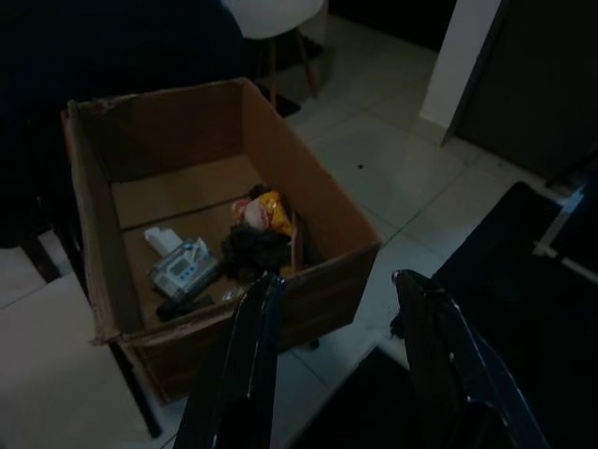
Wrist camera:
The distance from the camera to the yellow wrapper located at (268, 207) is 62.4 cm.
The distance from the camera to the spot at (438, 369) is 7.8 cm.
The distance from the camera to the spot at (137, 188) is 71.8 cm.
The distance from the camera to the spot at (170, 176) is 74.5 cm.
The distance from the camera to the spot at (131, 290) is 53.2 cm.
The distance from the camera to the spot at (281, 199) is 66.5 cm.
